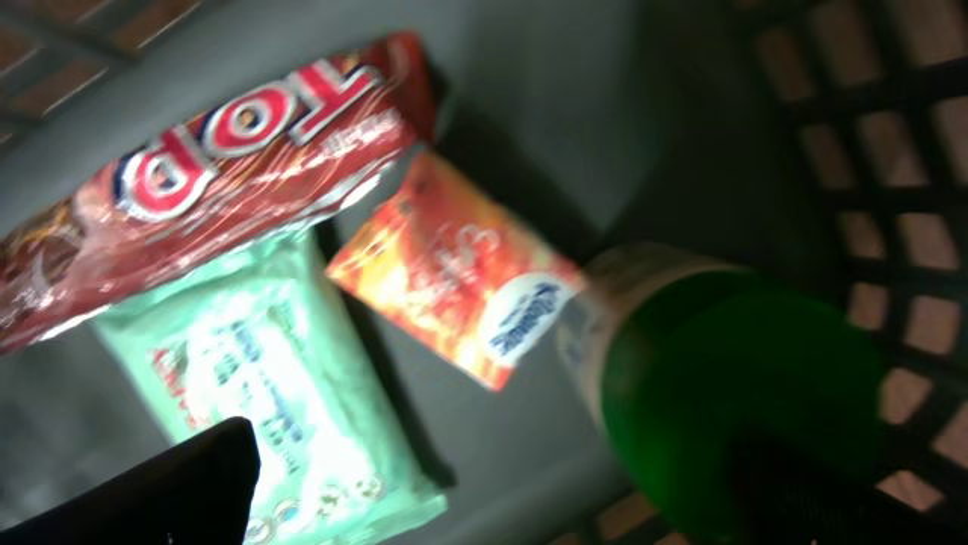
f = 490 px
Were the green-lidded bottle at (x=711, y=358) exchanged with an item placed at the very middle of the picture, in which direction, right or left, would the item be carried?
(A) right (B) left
(A)

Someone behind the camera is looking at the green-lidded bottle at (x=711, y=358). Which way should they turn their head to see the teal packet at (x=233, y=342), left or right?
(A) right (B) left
(B)

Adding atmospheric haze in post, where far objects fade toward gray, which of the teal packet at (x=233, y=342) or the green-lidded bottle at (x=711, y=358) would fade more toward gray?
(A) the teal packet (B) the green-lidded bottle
(A)

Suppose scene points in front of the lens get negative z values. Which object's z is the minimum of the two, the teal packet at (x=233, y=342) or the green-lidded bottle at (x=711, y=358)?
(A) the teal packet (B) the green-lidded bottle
(A)

